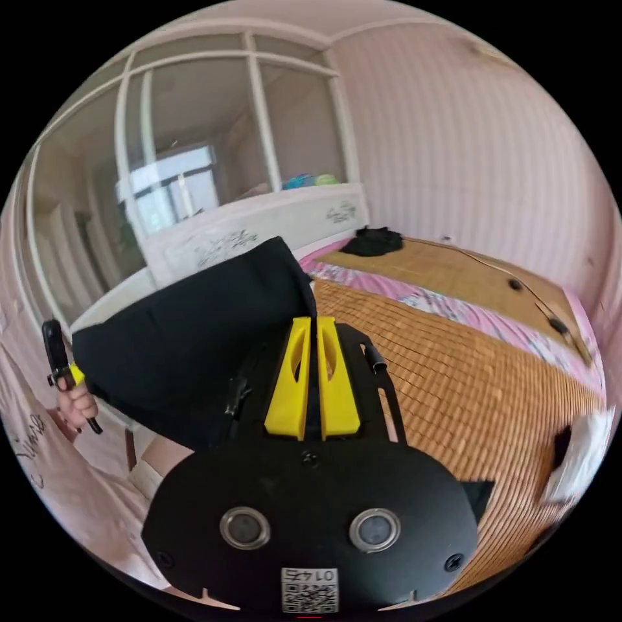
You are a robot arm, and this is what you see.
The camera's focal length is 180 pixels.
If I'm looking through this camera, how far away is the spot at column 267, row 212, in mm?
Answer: 1092
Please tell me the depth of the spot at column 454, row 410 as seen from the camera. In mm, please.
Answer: 364
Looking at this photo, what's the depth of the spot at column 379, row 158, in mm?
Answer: 1222
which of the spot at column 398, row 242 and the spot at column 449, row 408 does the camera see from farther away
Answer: spot at column 398, row 242
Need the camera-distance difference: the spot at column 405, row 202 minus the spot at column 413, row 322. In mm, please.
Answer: 673
